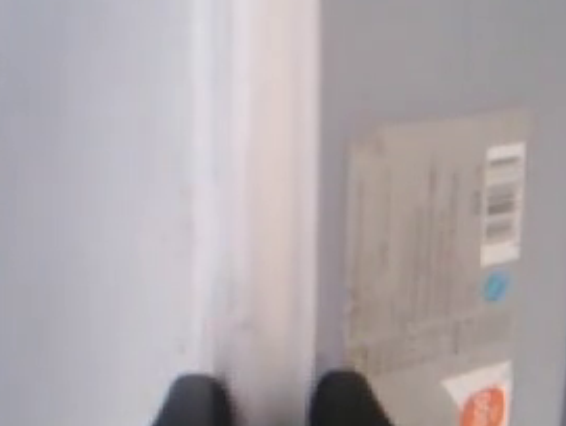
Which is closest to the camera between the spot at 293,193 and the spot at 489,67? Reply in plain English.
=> It's the spot at 293,193.
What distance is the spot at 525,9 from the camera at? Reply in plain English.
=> That's 139 millimeters.
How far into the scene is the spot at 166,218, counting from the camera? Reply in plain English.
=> Somewhere near 131 millimeters.
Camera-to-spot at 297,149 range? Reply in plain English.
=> Approximately 110 millimeters.
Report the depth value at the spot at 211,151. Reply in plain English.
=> Somewhere near 114 millimeters.
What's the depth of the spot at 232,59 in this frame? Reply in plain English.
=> Around 110 millimeters.
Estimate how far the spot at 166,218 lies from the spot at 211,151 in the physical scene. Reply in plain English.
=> Close to 19 millimeters.
